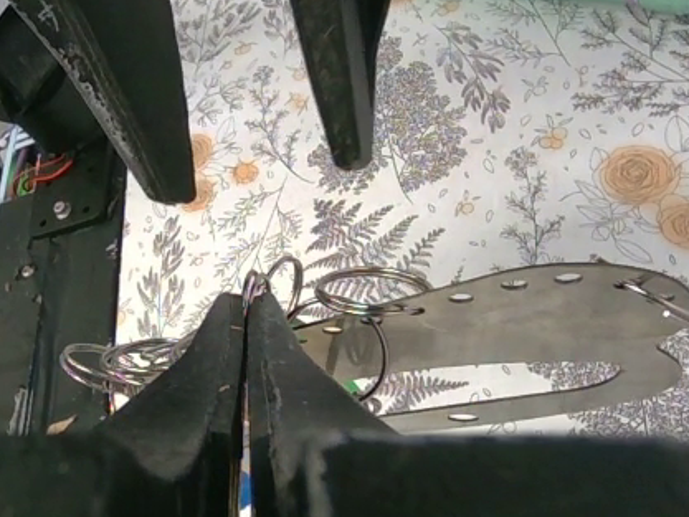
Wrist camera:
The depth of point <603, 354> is 14.6 inches.
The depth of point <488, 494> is 1.3 inches.
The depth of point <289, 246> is 18.2 inches.
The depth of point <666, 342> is 14.5 inches.
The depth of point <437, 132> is 18.6 inches.
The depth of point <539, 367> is 15.1 inches.
